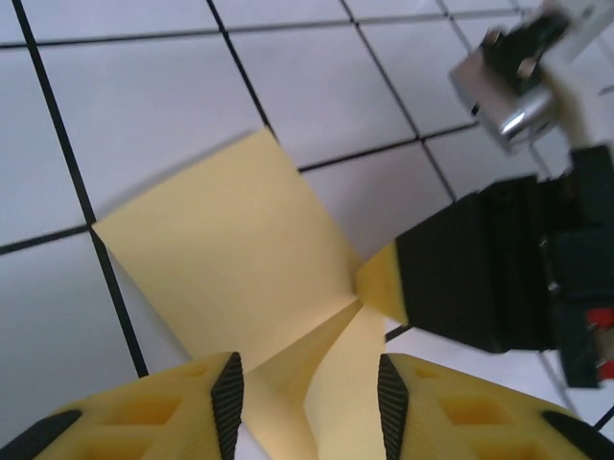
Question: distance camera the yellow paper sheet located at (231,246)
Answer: It's roughly 182 millimetres from the lens.

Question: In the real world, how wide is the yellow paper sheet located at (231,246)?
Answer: Something like 97 millimetres.

